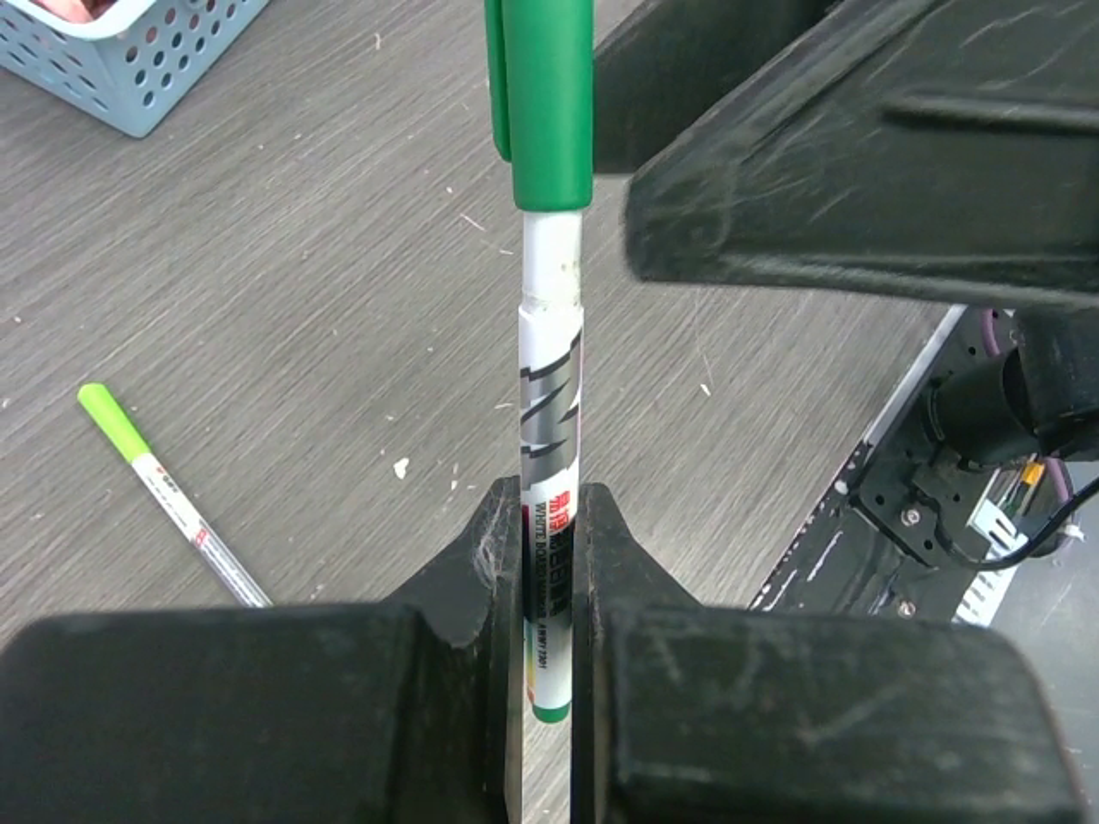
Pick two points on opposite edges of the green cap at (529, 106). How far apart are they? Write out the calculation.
Real size ≈ 1.3 cm
Edges: (491, 106), (591, 106)
Size in the image = 591 - 491 = 100 px
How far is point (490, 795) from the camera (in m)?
0.082
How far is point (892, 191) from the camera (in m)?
0.085
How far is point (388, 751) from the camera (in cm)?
4.2
